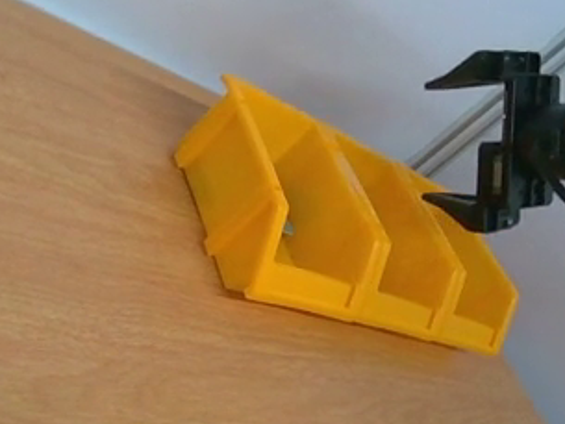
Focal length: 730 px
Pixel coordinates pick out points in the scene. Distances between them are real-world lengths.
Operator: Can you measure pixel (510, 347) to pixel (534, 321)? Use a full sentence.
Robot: Measured in 3D, the distance from pixel (510, 347) to pixel (534, 321) is 4.1 centimetres.
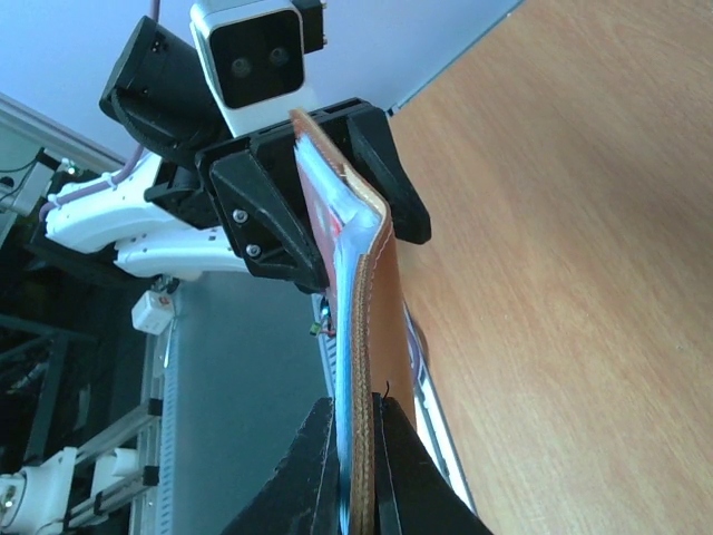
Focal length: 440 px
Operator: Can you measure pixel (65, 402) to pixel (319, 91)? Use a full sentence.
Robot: Measured in 3D, the distance from pixel (65, 402) to pixel (319, 91) is 348.5 centimetres.
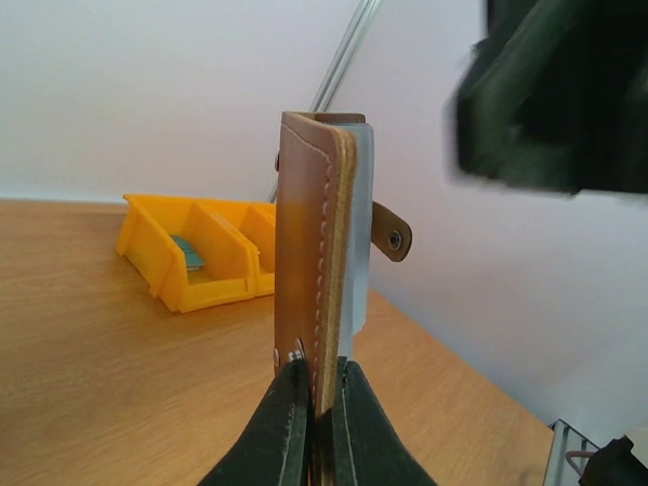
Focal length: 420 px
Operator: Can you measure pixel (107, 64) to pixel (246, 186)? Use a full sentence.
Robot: Measured in 3D, the distance from pixel (107, 64) to pixel (246, 186) is 40.1 centimetres.
